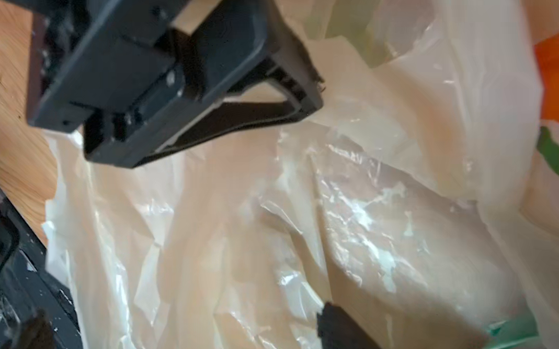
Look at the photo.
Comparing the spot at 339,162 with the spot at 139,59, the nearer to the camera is the spot at 139,59.
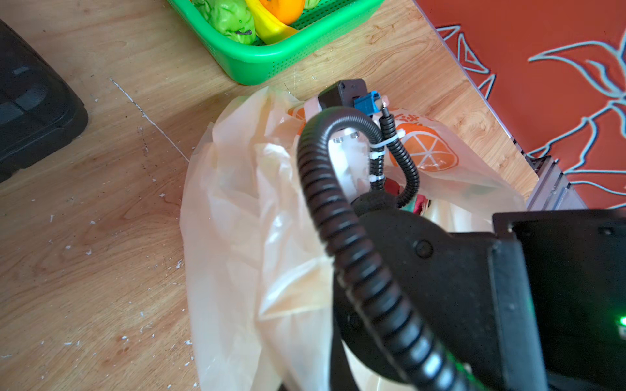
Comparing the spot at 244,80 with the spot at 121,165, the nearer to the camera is the spot at 121,165.
